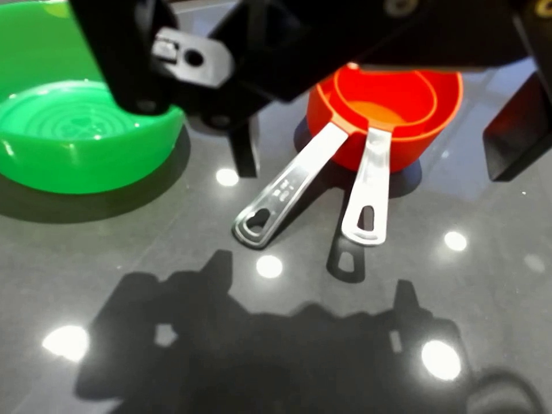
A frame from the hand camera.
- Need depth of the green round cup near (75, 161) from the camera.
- 8.0 inches
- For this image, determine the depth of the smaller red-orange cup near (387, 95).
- 12.1 inches
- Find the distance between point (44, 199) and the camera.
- 9.2 inches
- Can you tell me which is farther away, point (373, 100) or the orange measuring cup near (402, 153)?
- Point (373, 100)
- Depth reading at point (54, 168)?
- 8.2 inches
